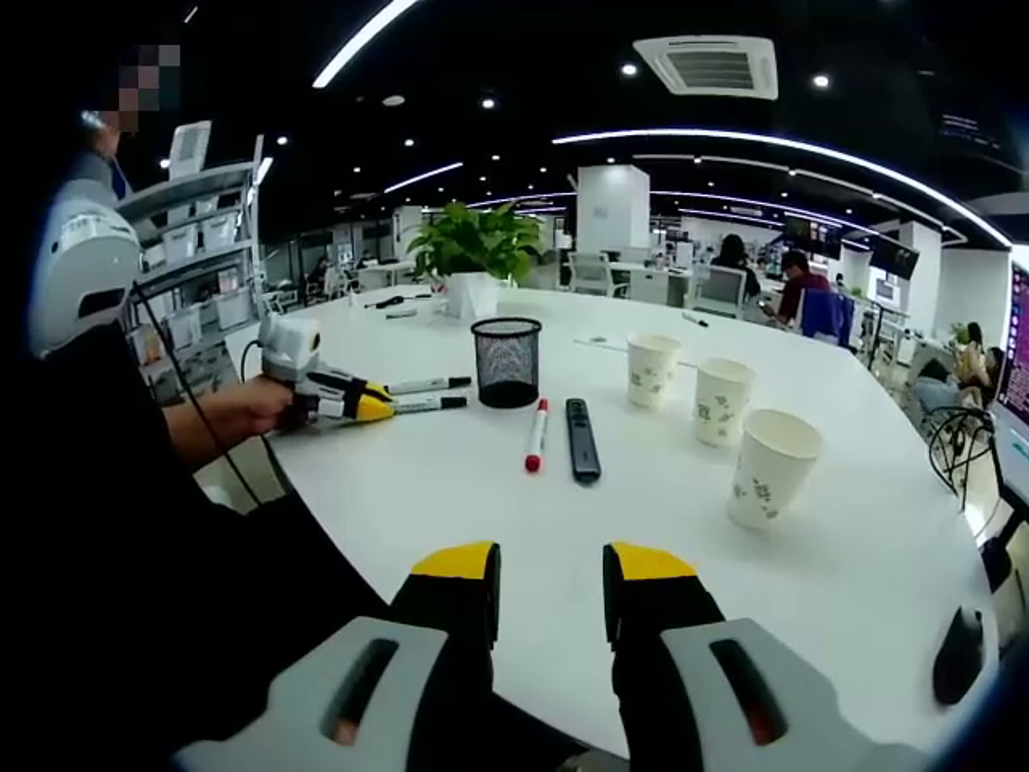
Would you say the pen holder or the potted plant @ (473,248) is farther from the camera?
the potted plant
What is the depth value of the red-capped whiteboard marker?
30.8 centimetres
need width of the pen holder
7.6 centimetres
How much distance lies between the pen holder @ (508,338) and the red-capped whiteboard marker @ (534,459), point to point?
15.1 centimetres
